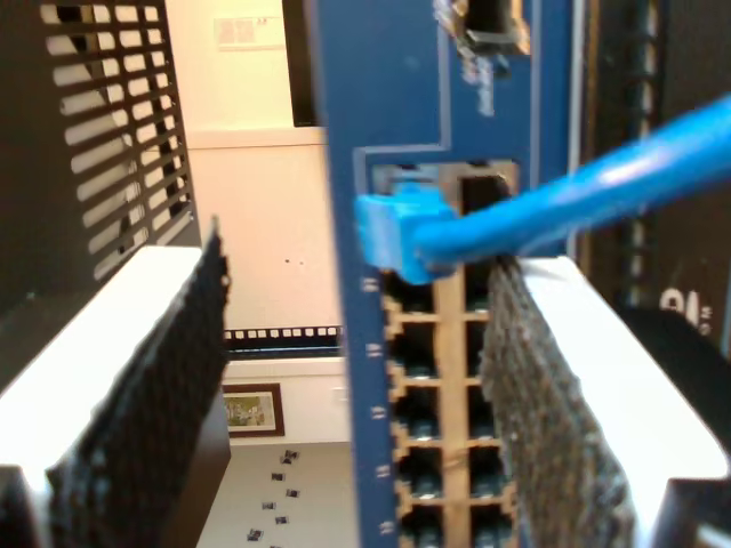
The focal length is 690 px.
The spot at pixel (667, 41) sits 105 mm from the camera.
The spot at pixel (438, 452) sits 143 mm from the camera.
The spot at pixel (416, 512) sits 149 mm from the camera.
The spot at pixel (597, 140) sits 112 mm from the camera.
The spot at pixel (302, 83) sits 2290 mm from the camera.
The spot at pixel (504, 109) sits 119 mm from the camera.
